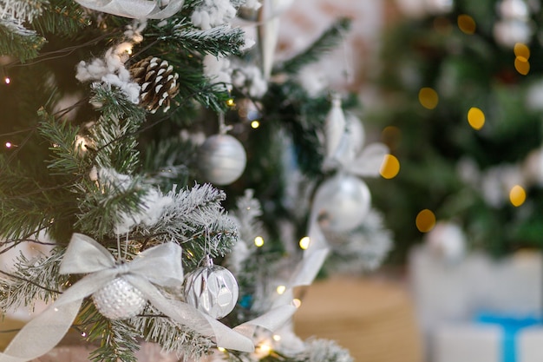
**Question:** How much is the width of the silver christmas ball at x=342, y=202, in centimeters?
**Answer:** around 7.9 centimeters

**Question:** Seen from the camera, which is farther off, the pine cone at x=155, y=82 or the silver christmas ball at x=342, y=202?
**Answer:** the silver christmas ball

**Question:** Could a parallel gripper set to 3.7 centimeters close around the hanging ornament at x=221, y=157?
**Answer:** no

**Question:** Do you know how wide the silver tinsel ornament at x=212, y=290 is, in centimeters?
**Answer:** around 5.6 centimeters

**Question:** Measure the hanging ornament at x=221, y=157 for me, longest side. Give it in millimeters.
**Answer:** around 86 millimeters

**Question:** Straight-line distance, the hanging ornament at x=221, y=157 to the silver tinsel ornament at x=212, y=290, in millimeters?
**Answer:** around 247 millimeters

